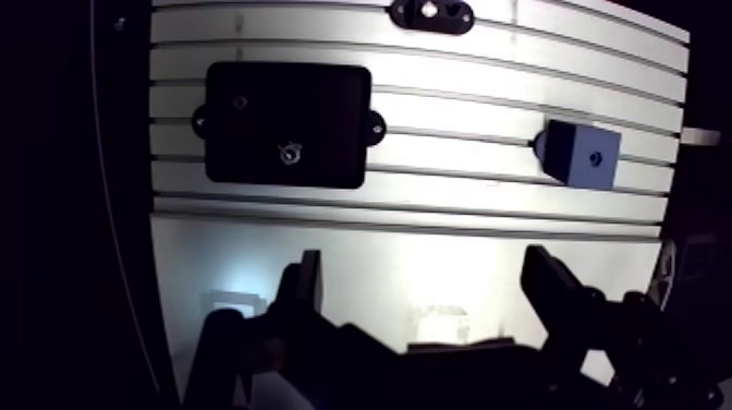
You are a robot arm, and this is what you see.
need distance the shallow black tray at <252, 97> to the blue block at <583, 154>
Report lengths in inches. 16.2 in
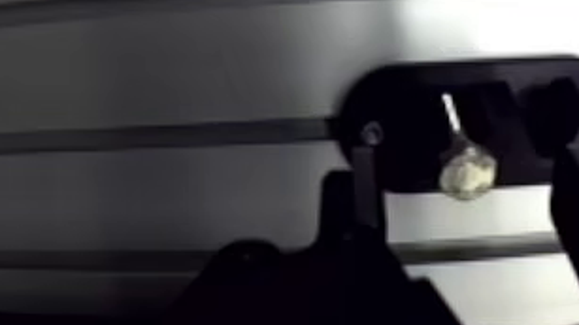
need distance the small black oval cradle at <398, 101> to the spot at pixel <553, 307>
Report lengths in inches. 4.2 in
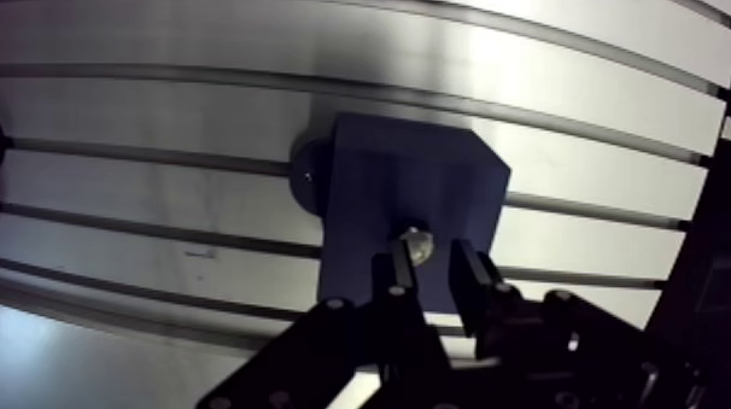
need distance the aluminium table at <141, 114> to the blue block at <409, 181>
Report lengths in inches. 6.4 in
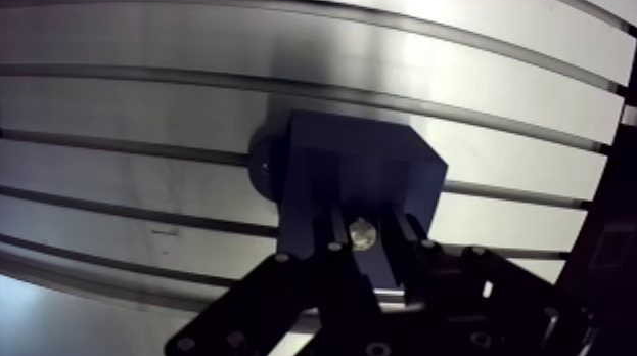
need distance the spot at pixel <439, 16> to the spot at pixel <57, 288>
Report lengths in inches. 14.0 in
